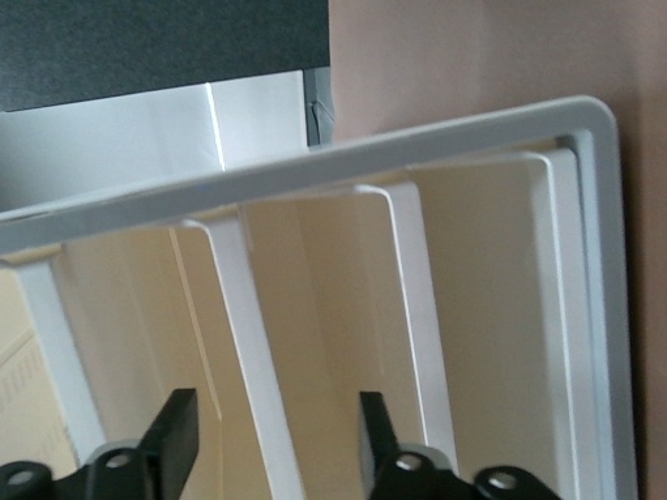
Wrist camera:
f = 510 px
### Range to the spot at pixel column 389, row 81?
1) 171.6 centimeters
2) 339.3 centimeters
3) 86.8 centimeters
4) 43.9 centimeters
4

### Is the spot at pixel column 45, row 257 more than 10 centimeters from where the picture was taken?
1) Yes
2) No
1

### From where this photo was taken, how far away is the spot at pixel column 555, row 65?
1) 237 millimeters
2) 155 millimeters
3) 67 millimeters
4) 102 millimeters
1

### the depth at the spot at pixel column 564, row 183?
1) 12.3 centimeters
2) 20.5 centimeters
2

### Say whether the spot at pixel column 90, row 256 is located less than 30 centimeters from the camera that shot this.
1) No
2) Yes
2

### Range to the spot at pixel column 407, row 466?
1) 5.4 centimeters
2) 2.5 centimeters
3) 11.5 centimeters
3

